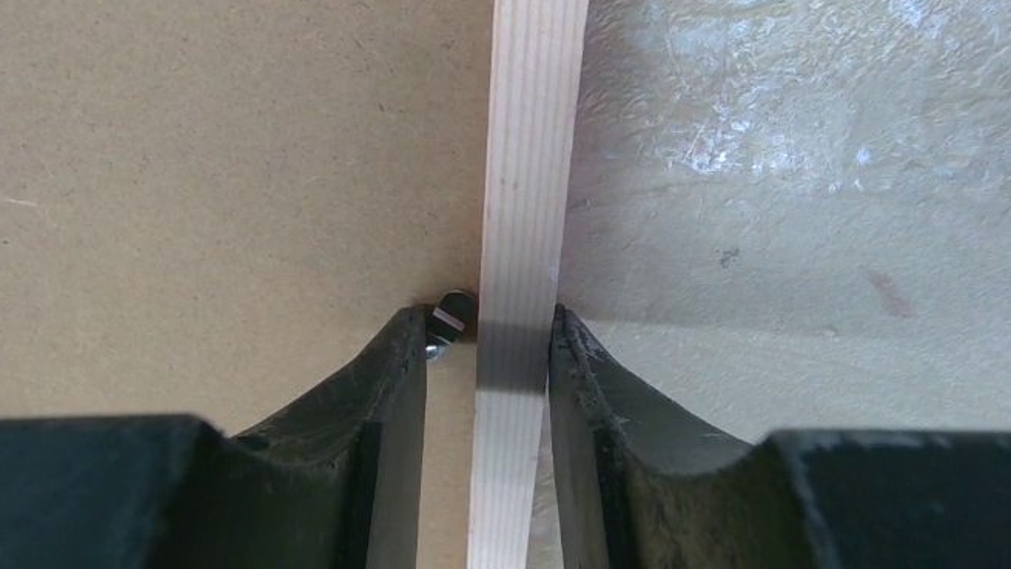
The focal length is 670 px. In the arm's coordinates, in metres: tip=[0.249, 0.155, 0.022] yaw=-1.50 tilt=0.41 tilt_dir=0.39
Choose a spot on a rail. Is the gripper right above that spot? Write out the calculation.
Rail: at (535, 62)
Going straight down, the gripper lands at: (491, 326)
Gap right in the image ≈ 0.009 m
Gap up in the image ≈ 0.058 m
Image right, in the arm's axes = (cos(yaw), sin(yaw)) = (cos(-1.50), sin(-1.50)) = (0.071, -0.997)
Image up, in the arm's axes = (-sin(yaw), cos(yaw)) = (0.997, 0.071)
Move = gap right · image right + gap up · image up = 0.009 · (0.071, -0.997) + 0.058 · (0.997, 0.071) = (0.058, -0.005) m
New position = tip + move = (0.249, 0.155) + (0.058, -0.005) = (0.307, 0.150) m
Distance to move = √(0.058² + (-0.005)²) = 0.058 m
Lined up (within 0.02 m)? 0.058 ≥ 0.02, so no
